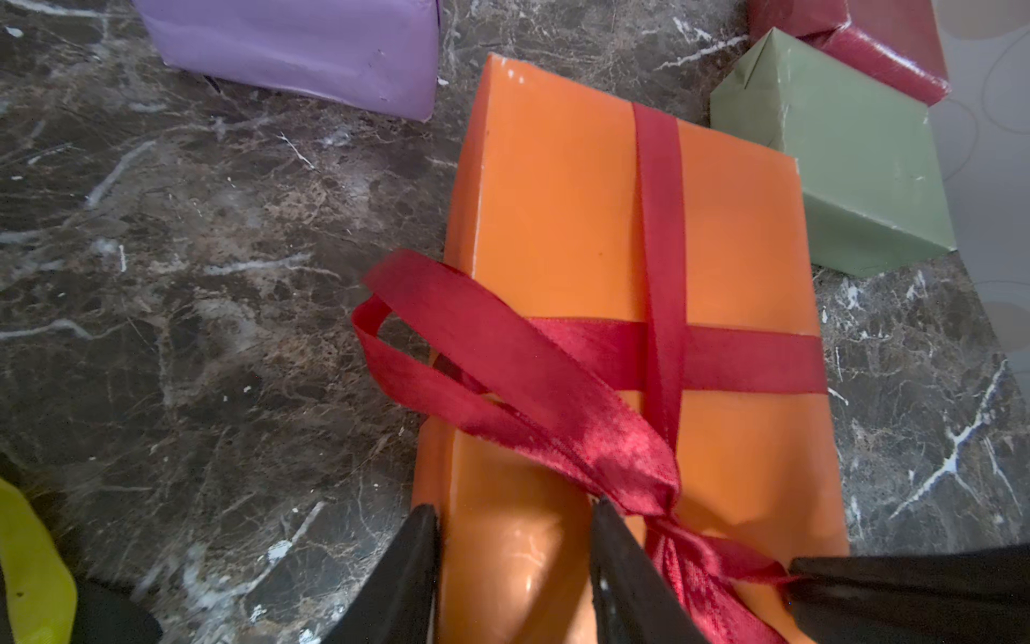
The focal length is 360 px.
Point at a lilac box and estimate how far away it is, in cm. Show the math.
Pixel: (352, 52)
Endpoints: (164, 60), (437, 60)
Span in the image = 437 - 164 = 273 px
True span ≈ 13.9 cm
Depth = focal length * true span / span in the image = 360 * 13.9 / 273 = 18.3 cm
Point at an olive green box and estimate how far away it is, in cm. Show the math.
Pixel: (792, 99)
Endpoints: (761, 39), (925, 259)
Span in the image = sqrt((925 - 761)^2 + (259 - 39)^2) = 274 px
True span ≈ 20.5 cm
Depth = focal length * true span / span in the image = 360 * 20.5 / 274 = 26.9 cm
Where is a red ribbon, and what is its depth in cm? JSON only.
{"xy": [556, 367], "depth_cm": 9.2}
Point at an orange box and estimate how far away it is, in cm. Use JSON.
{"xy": [545, 235], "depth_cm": 11.1}
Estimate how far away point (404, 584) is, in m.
0.069
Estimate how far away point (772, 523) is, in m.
0.111
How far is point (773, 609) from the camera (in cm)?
10.0
